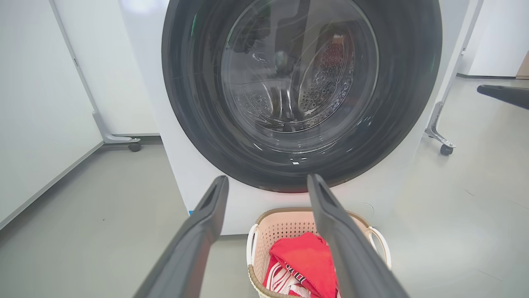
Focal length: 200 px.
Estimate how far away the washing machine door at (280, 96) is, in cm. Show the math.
True size ≈ 44.6 cm
Opposite edges: (168, 96), (430, 96)
Size in pixels = 430 - 168 = 262 px
Depth = focal length * true size / size in pixels = 200 * 44.6 / 262 = 34.0 cm
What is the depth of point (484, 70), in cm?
240.1
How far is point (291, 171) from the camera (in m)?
0.43
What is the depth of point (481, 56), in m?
2.33
